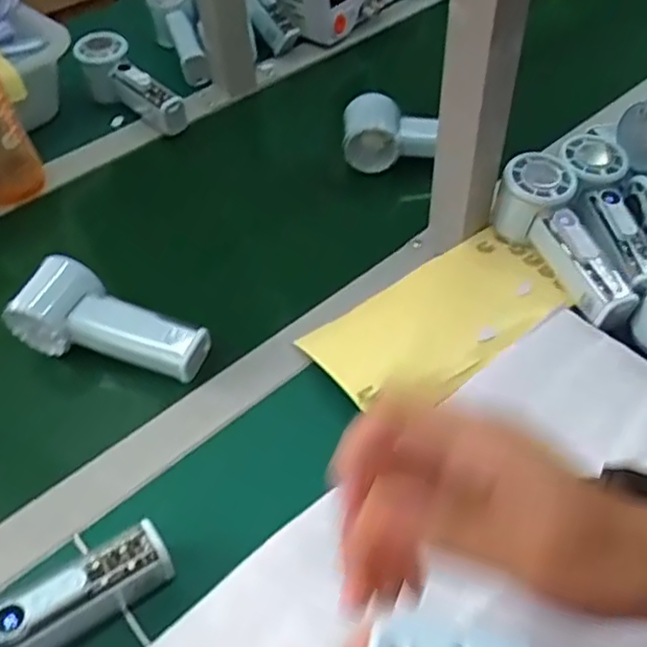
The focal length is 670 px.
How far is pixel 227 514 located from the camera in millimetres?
474

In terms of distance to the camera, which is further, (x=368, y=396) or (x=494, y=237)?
(x=494, y=237)

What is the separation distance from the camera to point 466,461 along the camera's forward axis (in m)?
0.218

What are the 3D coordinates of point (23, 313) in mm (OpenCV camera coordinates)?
(-220, -8, 489)

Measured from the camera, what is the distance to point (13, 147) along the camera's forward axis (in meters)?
0.602

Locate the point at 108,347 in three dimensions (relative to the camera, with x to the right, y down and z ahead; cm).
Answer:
(-16.2, 1.8, 50.0)

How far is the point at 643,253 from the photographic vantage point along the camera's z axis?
524mm

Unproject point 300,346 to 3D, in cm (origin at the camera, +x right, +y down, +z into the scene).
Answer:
(-1.8, 1.8, 50.8)

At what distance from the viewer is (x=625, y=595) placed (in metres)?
0.217

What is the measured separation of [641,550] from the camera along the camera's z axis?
224mm

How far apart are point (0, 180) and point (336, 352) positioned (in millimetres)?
365

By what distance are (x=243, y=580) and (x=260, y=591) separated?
0.013 metres

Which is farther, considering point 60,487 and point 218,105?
point 218,105

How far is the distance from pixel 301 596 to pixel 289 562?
0.77 inches

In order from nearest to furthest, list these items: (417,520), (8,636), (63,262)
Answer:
(417,520) < (8,636) < (63,262)

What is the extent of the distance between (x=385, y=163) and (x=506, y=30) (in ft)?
0.647

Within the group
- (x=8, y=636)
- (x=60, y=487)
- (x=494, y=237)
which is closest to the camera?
(x=8, y=636)

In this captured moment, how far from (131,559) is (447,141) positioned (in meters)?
0.371

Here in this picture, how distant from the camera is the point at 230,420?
0.492 meters

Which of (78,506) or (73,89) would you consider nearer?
(78,506)

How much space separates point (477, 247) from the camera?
0.566 m

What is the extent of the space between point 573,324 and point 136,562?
1.133 ft

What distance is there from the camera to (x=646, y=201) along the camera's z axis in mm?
556
